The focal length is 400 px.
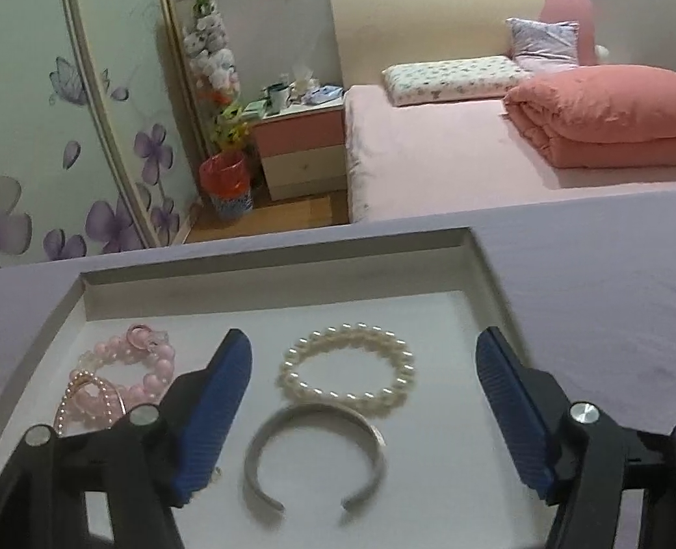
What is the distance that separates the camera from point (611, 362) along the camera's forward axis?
188 mm

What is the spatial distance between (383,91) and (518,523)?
6.373 feet

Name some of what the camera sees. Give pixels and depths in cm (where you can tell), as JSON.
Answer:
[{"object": "white pearl bracelet", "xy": [346, 370]}, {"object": "lavender-covered table", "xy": [660, 332], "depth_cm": 19.1}, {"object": "pink bead bracelet", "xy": [133, 371]}, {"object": "silver cuff bangle", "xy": [315, 453]}, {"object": "shallow white tray", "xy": [68, 319], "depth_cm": 27.9}]

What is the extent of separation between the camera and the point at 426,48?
177.5cm

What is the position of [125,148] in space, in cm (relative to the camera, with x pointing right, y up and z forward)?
(-88.2, 49.3, 141.8)

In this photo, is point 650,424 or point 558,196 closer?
point 650,424

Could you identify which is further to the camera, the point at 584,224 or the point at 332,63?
the point at 332,63

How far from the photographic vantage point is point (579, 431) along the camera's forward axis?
0.067m

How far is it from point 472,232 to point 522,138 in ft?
3.732

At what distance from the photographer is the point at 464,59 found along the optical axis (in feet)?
5.703

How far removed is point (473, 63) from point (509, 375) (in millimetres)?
1996

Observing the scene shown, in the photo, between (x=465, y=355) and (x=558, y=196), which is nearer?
(x=465, y=355)

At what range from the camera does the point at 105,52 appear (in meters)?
1.221

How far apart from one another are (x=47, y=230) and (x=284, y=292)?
1.137m

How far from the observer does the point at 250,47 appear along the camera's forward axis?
186.0 cm

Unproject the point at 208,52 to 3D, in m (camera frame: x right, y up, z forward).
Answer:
(-0.669, 1.088, 1.699)

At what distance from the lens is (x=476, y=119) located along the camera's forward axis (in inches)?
53.44

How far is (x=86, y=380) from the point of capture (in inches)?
8.83
